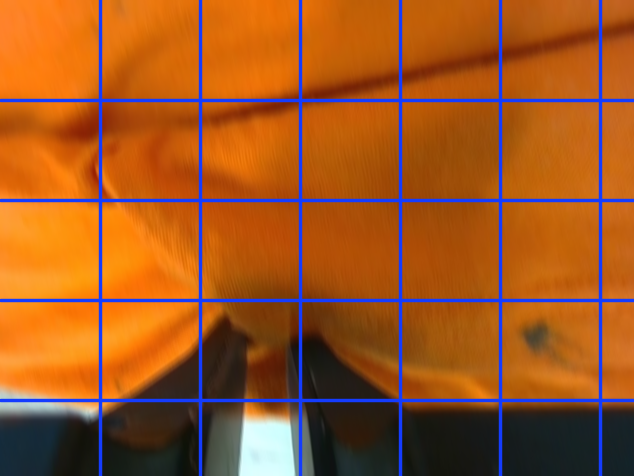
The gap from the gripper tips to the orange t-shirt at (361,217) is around 4.6cm.
